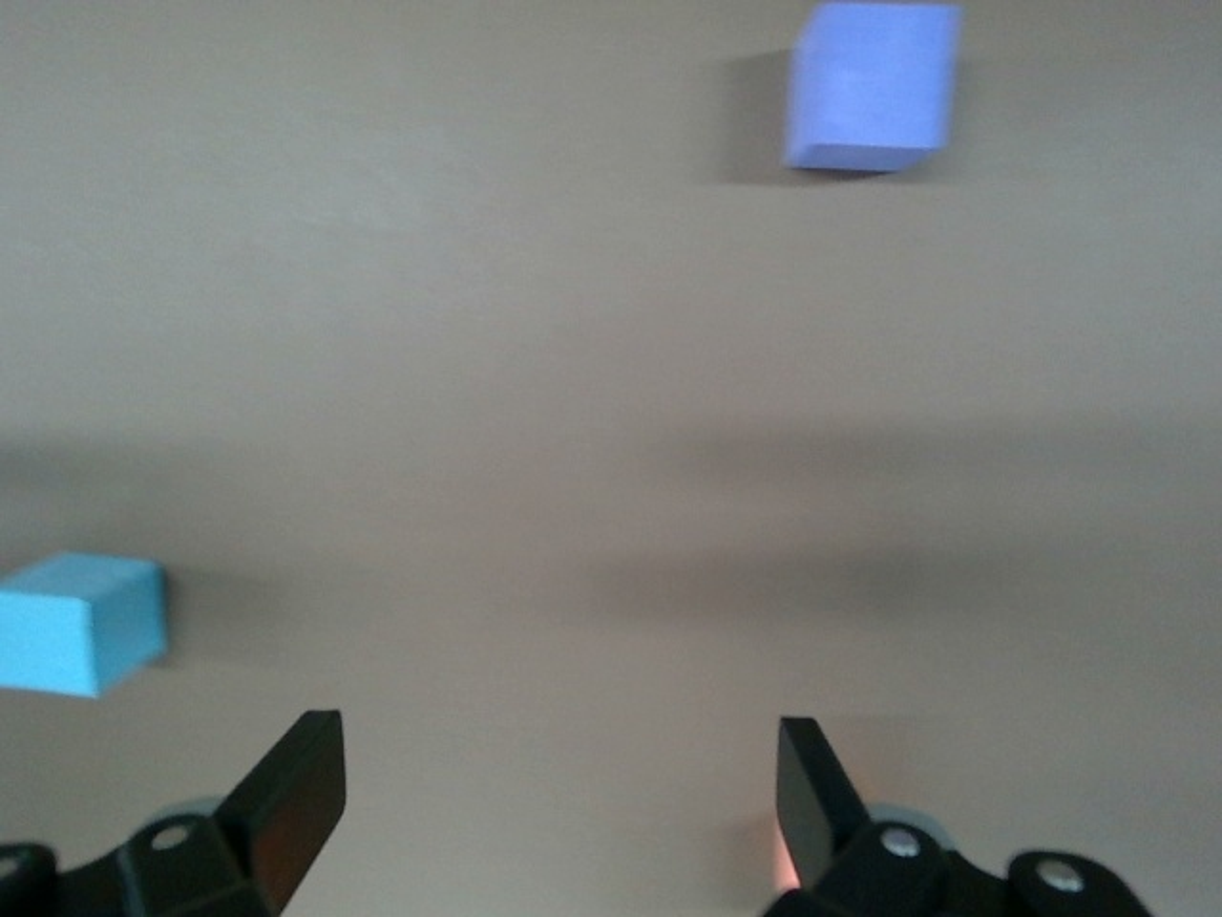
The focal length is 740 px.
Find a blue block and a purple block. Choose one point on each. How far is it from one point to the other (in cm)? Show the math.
Blue block: pixel (77, 625), depth ≈ 40.6 cm
Purple block: pixel (875, 85), depth ≈ 33.0 cm
Offset in the image plane ≈ 49.1 cm
Depth offset = 40.6 - 33.0 = 7.6 cm
Distance = sqrt(offset in the image plane^2 + depth offset^2) = sqrt(49.1^2 + 7.6^2) = 49.7 cm
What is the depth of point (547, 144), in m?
0.398
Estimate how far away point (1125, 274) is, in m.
0.400
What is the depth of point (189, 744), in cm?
48.6
